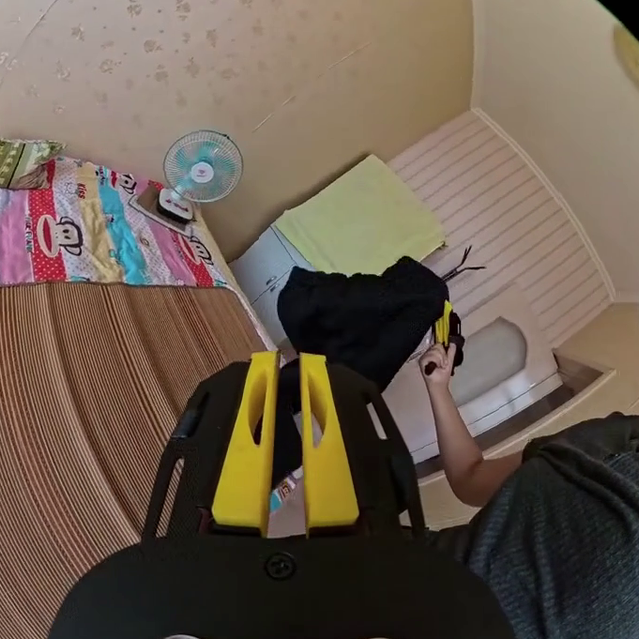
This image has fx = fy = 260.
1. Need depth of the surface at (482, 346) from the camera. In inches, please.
84.6 in
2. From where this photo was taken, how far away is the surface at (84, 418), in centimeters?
42.0 cm
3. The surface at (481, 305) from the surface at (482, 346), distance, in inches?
14.4 in
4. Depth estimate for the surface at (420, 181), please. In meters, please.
2.173 m
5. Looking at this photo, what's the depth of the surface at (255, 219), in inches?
81.5 in
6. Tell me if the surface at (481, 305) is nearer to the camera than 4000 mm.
yep
